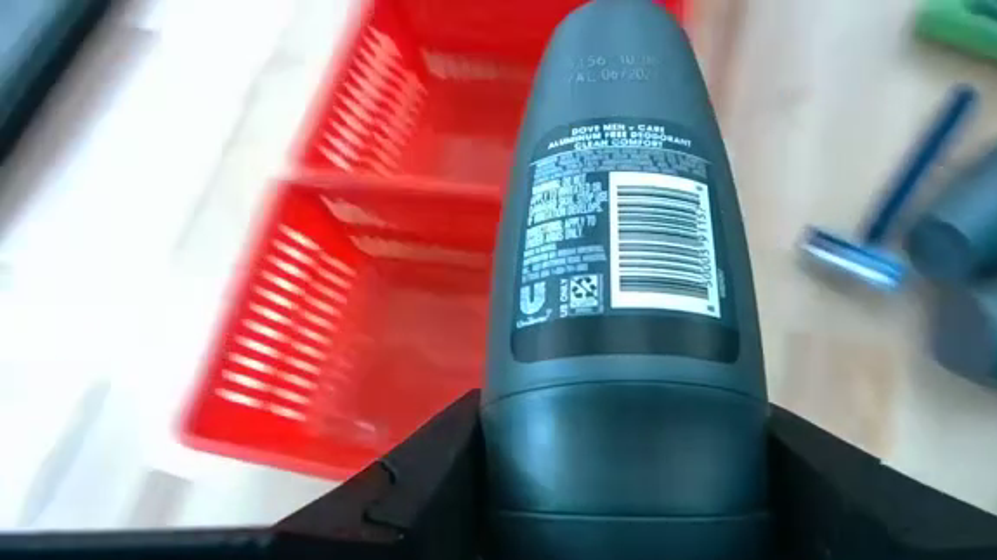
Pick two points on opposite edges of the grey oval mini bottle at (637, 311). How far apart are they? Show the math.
Real size ≈ 4.2 cm
Endpoints: (491, 313), (755, 310)
Size in the image = sqrt((755 - 491)^2 + (313 - 310)^2) = 264 px
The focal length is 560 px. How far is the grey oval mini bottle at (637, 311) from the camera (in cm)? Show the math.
Depth = focal length * real size / size in the image = 560 * 4.2 / 264 = 8.9 cm
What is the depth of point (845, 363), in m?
0.23
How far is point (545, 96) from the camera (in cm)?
10.3
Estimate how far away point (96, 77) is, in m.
0.35
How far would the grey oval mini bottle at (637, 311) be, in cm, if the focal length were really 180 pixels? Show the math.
Depth = focal length * real size / size in the image = 180 * 4.2 / 264 = 2.9 cm
